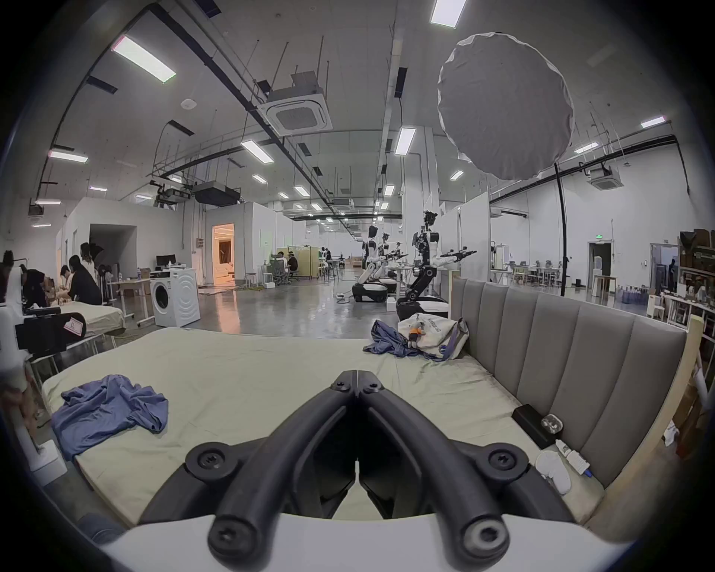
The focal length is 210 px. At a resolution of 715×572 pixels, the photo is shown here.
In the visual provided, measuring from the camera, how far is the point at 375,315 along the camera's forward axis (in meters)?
3.366

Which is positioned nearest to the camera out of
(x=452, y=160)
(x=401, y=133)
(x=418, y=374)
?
(x=418, y=374)

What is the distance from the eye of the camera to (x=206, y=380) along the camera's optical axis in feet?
2.073

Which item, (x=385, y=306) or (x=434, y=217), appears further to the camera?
(x=385, y=306)

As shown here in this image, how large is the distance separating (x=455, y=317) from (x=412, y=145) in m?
6.529

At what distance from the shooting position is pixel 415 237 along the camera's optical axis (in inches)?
107.97

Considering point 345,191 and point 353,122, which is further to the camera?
point 345,191

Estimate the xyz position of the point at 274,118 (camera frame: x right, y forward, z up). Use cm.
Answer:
(-134.3, 256.5, 272.0)

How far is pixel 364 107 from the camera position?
171.99 inches

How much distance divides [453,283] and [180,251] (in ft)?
28.134

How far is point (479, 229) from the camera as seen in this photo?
2.486 m

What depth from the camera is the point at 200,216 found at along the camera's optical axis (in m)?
6.374

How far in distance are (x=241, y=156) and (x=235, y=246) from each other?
3.208 m

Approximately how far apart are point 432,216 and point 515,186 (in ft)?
23.039

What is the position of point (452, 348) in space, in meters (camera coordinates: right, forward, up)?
(0.423, 0.857, -0.274)

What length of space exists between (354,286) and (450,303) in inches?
128.73

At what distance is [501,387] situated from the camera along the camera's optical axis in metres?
0.583

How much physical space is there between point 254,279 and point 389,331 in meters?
6.582

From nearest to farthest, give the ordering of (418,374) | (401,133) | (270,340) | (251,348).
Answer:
(418,374)
(251,348)
(270,340)
(401,133)

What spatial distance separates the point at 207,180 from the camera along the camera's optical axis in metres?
5.801

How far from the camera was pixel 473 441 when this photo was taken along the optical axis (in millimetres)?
385

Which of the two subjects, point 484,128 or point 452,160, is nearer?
point 484,128

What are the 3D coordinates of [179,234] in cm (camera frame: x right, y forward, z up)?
(-651.5, 581.4, 192.3)
